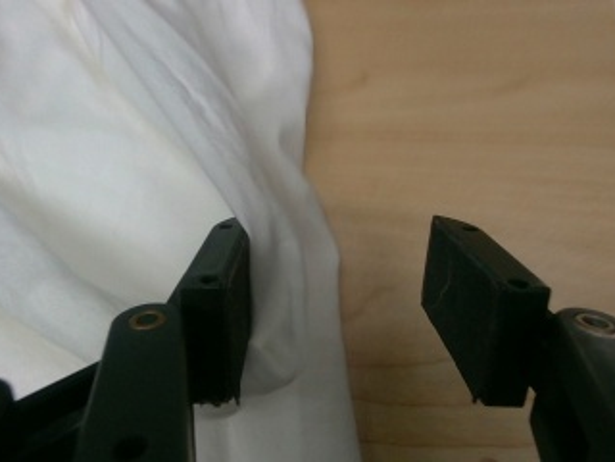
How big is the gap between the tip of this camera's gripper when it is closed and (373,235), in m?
0.036

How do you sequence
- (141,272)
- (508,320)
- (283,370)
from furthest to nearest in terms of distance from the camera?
(141,272) > (283,370) > (508,320)

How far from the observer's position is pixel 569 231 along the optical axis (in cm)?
13.8

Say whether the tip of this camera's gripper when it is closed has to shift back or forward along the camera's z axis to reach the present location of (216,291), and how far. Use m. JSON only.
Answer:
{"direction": "back", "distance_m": 0.042}

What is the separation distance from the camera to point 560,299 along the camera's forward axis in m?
0.129

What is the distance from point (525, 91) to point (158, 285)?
15.6 cm

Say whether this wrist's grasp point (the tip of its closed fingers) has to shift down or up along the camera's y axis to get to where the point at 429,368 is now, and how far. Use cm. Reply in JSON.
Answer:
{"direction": "down", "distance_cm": 3.4}

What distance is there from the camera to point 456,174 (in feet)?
0.501

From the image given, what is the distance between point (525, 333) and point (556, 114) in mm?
122

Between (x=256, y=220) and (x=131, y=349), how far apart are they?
0.181ft

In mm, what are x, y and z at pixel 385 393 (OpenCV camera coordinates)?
(23, 48, 123)

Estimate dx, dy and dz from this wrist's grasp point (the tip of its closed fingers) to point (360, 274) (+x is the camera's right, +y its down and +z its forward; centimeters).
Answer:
(1.0, 0.8, 2.6)

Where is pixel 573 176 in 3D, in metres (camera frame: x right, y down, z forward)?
(0.093, -0.019, 0.147)

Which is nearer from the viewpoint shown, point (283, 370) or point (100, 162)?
point (283, 370)

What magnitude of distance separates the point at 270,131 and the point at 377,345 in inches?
3.27

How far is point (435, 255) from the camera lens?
0.319 ft

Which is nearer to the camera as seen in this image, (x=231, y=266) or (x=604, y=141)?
(x=231, y=266)

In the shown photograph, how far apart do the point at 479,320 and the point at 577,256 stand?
0.261 feet

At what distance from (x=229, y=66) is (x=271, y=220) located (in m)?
0.087

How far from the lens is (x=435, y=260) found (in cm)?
9.7

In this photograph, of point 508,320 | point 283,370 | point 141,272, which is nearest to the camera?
point 508,320

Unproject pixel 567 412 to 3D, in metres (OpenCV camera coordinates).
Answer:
(0.039, 0.027, 0.063)

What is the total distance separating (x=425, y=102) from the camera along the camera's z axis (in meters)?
0.170

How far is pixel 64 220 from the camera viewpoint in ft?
0.503

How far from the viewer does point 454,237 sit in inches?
3.52

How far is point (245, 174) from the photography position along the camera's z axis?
0.400 feet
